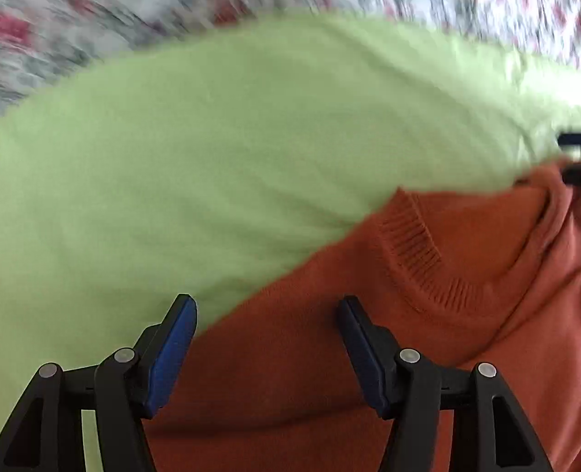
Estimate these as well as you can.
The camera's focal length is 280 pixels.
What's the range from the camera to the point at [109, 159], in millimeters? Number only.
156

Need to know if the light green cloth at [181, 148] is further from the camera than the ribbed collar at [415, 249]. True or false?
True.

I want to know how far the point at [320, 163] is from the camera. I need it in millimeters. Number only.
156

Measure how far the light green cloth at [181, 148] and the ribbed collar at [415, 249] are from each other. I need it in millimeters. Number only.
144

